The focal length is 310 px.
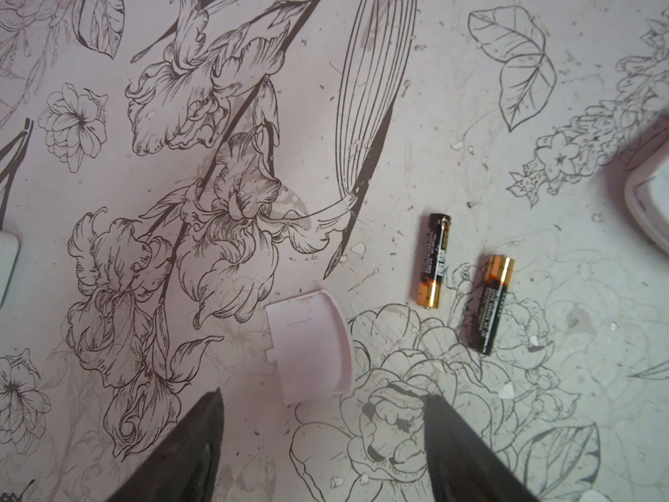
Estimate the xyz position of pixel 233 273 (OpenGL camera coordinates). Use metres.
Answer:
(-0.060, -0.012, -0.178)

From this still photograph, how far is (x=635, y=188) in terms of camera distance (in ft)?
0.45

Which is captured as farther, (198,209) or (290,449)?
(198,209)

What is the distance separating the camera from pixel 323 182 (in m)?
0.17

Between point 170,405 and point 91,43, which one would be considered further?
point 91,43

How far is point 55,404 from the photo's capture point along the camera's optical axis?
0.626ft

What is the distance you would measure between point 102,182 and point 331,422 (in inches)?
7.96

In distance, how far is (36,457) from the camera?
0.19 m

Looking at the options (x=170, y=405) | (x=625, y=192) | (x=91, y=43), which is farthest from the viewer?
(x=91, y=43)

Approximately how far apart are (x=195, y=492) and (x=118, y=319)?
0.486 feet

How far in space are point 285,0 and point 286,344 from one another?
19.5cm

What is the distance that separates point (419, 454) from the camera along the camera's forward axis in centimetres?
15.4

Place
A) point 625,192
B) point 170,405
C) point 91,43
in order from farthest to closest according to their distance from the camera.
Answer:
point 91,43
point 170,405
point 625,192

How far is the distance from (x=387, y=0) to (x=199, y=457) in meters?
0.22

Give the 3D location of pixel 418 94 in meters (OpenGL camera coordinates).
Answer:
(0.046, 0.080, -0.167)

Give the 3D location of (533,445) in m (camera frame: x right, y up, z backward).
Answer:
(0.089, -0.081, -0.146)

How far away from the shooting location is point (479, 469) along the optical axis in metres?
0.07

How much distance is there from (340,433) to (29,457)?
200 mm

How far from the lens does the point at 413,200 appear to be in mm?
163

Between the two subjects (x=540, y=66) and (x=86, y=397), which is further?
(x=86, y=397)

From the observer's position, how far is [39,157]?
0.691ft

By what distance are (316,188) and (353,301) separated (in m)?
0.06

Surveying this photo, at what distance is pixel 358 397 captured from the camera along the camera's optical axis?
0.16 metres
